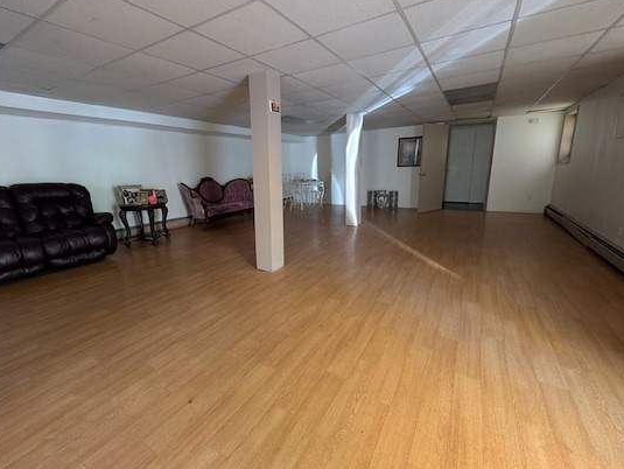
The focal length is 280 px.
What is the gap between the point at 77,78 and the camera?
9.60 feet

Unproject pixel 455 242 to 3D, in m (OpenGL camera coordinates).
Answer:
(2.34, -0.12, -4.85)

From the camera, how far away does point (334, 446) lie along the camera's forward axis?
133 cm

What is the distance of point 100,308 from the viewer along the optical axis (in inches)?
98.6

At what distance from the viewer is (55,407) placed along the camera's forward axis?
1.46 m

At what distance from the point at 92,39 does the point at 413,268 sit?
3.93 metres

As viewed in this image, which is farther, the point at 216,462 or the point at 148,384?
the point at 148,384

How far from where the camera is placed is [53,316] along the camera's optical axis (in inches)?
92.2

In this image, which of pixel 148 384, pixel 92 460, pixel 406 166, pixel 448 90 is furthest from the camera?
pixel 406 166

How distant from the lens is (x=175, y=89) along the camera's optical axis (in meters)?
3.46

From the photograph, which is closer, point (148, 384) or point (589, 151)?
point (148, 384)

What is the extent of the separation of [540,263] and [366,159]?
5.64 m

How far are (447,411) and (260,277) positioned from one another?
88.5 inches

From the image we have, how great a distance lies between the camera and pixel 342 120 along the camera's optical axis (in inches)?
257

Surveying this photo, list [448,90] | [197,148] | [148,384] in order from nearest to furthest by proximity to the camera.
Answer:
[148,384] → [448,90] → [197,148]

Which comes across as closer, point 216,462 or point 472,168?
point 216,462

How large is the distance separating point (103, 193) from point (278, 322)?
14.6 ft

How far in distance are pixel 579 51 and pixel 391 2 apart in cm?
248

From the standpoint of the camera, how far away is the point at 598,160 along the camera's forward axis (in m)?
4.59

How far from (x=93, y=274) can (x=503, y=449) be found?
4112mm

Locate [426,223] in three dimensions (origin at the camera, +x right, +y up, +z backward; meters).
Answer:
(2.45, 0.26, -6.34)

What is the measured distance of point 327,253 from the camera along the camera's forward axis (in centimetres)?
422

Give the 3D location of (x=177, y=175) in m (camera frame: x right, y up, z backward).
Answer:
(-3.01, 1.32, -5.95)
